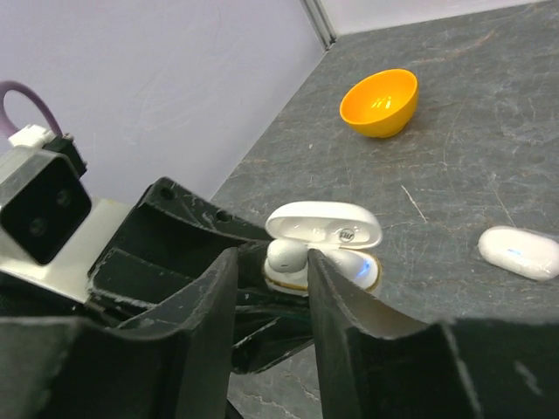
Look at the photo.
Set the gripper width for the orange bowl: how wide is it?
Answer: 4.4 inches
Can you measure the white charging case @ column 327, row 226 to the orange bowl @ column 379, row 105?
Answer: 16.6 inches
Camera distance of the white charging case @ column 327, row 226?
Answer: 6.0 inches
